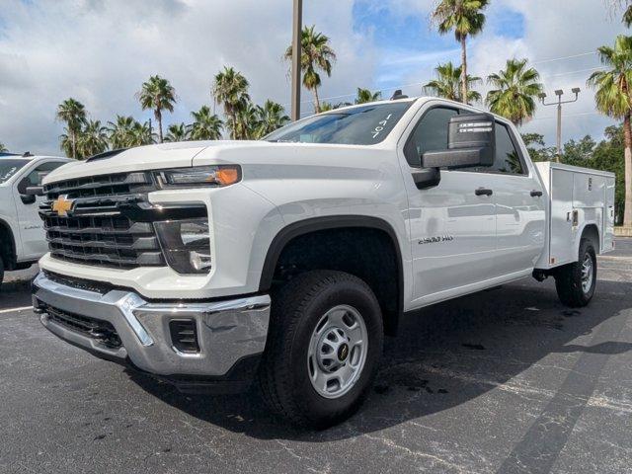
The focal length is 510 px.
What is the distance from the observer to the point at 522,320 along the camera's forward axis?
17.3 ft

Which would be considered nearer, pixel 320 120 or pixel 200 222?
pixel 200 222

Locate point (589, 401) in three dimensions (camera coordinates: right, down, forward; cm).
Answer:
(169, 101, 316)

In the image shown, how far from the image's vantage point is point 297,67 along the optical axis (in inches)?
330

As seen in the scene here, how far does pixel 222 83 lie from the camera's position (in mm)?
33688

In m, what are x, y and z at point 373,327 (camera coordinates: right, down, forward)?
(0.33, 0.52, 2.95)

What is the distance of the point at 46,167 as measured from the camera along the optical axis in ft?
23.1

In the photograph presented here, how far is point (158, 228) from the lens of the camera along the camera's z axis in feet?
7.70

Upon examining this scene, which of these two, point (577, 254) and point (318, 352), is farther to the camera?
point (577, 254)

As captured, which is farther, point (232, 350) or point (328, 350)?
point (328, 350)

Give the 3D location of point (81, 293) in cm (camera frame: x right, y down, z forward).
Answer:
(-121, 29, 263)

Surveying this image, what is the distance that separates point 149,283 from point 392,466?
141cm

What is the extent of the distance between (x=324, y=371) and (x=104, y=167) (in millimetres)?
1566

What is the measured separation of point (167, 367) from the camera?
90.7 inches

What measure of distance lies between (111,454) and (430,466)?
1.56 m

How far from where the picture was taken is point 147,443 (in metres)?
2.64

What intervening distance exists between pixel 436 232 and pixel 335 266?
0.76 m

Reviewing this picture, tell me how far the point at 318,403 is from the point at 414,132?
187cm

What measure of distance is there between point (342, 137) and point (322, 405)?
1.77m

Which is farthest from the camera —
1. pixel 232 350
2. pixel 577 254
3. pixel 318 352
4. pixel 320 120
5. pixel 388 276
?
pixel 577 254

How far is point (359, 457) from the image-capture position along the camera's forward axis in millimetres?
2486

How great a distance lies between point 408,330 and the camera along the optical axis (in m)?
4.91

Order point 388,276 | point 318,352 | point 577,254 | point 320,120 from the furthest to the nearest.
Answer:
point 577,254 → point 320,120 → point 388,276 → point 318,352
